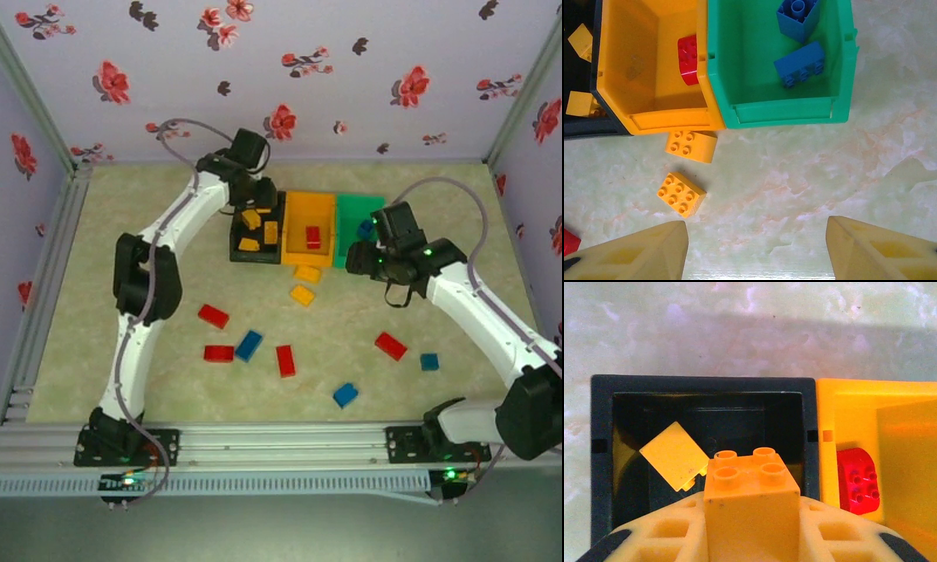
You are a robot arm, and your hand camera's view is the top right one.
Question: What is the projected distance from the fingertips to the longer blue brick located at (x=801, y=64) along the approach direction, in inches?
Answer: 6.5 inches

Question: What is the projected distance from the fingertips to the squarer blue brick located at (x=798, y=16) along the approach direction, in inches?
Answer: 7.3 inches

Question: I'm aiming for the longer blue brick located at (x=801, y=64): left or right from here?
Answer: right

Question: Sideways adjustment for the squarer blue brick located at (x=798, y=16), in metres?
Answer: 0.044 metres right

